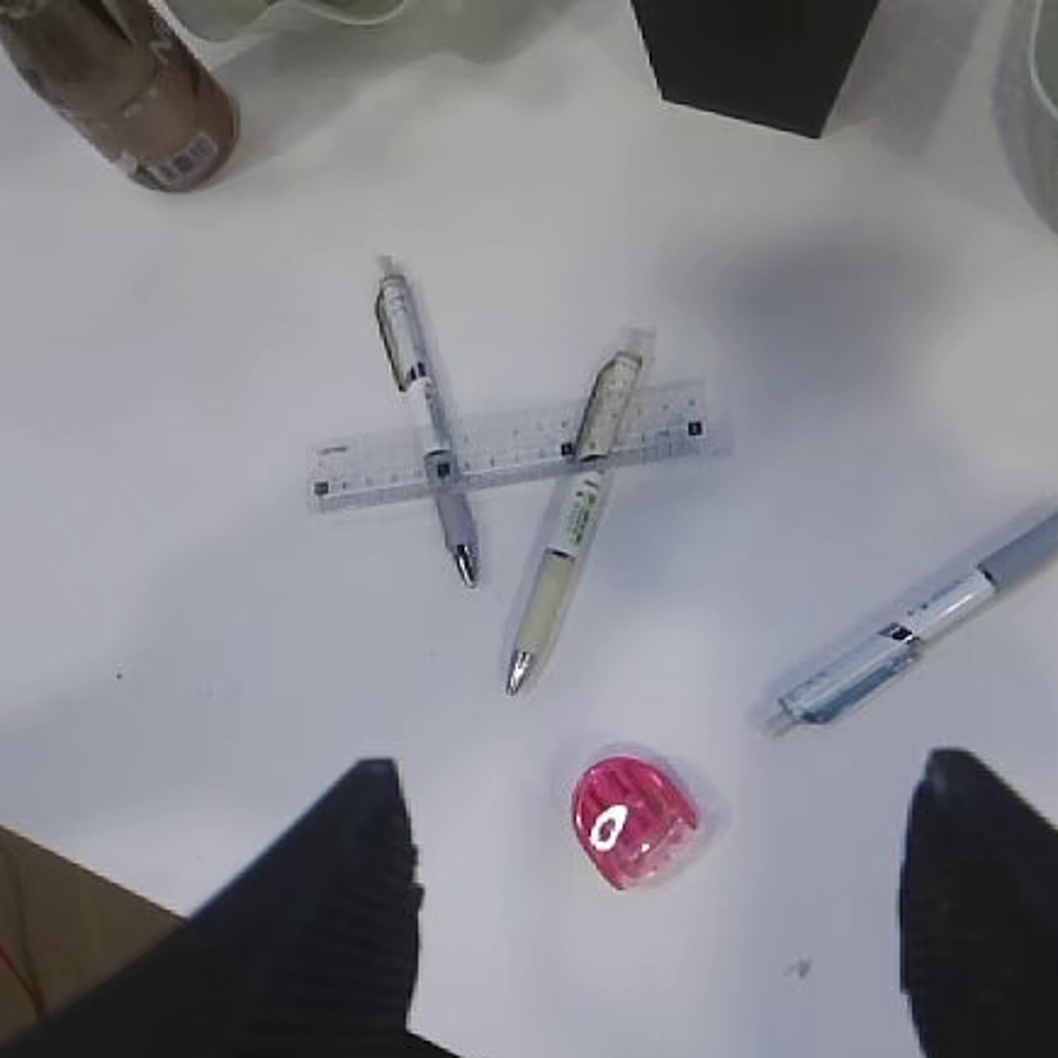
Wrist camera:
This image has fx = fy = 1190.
Prompt: Distance from the ruler at (x=670, y=424) to the pink sharpener at (x=633, y=813)?
Response: roughly 146 millimeters

Prompt: Work out how far the pink sharpener at (x=633, y=813) is from the camera's viewpoint.
Response: The pink sharpener at (x=633, y=813) sits about 405 millimeters away.

Prompt: Ignore everything else; how wide is the pink sharpener at (x=633, y=813)?
Response: 39 millimeters or so.

Prompt: Quick one: depth of the ruler at (x=670, y=424)?
Response: Looks like 455 millimeters.

